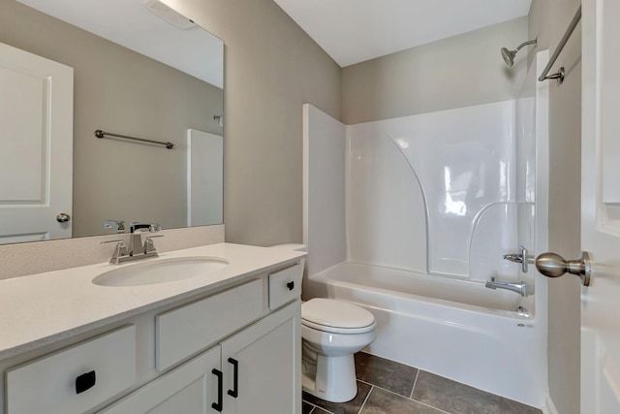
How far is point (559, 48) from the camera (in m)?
1.180
